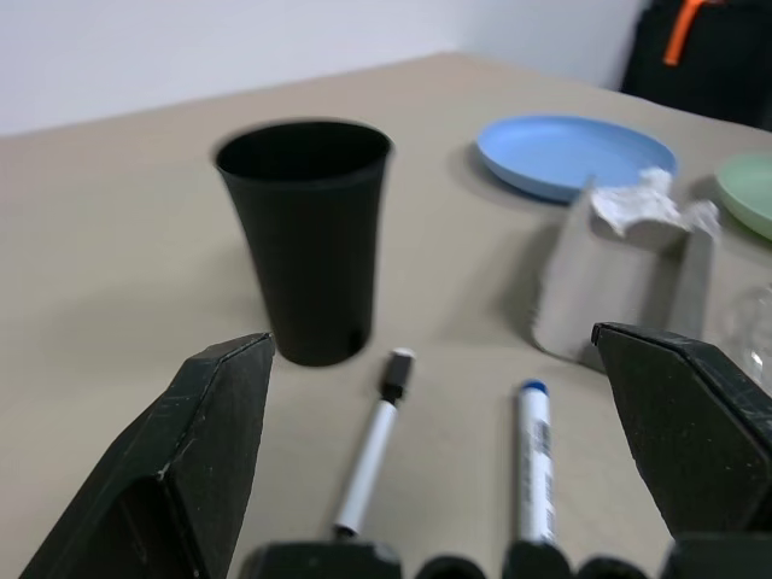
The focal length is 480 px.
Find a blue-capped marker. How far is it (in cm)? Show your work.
Position in the image: (537, 512)
Opposite edges: (518, 461), (550, 461)
Size in the image = 550 - 518 = 32 px
Real size ≈ 1.3 cm
Depth = focal length · real size / size in the image = 480 · 1.3 / 32 = 19.5 cm
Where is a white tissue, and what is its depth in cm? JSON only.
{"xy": [644, 202], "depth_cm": 35.7}
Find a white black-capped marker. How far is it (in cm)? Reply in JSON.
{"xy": [392, 386], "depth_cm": 22.9}
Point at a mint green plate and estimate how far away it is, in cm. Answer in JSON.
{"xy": [752, 208], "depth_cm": 35.0}
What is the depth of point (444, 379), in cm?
24.3
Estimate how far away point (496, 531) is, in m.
0.18
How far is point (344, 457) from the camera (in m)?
0.21
